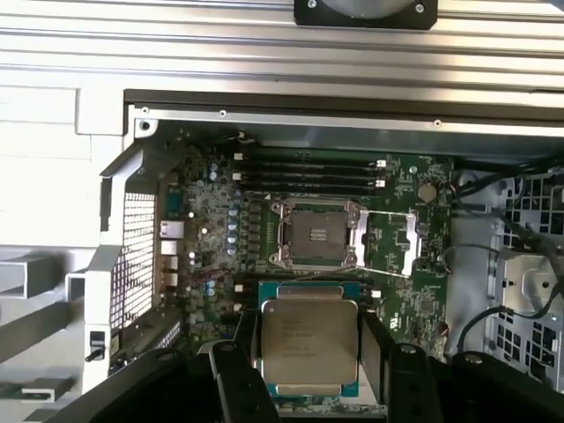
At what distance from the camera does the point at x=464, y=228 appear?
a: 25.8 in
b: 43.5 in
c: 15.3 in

c: 15.3 in

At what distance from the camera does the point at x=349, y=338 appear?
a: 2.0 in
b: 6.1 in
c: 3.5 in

b: 6.1 in

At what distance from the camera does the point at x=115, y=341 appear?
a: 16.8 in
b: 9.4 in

b: 9.4 in

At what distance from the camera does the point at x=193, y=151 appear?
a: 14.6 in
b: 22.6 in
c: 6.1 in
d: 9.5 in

a: 14.6 in

